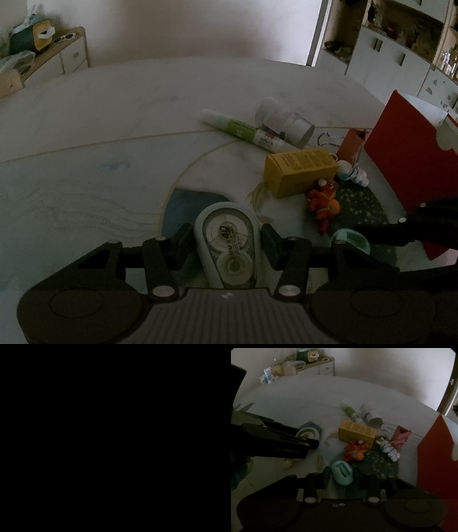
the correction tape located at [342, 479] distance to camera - 13 cm
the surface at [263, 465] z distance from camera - 17 cm
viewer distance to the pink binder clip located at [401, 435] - 19 cm
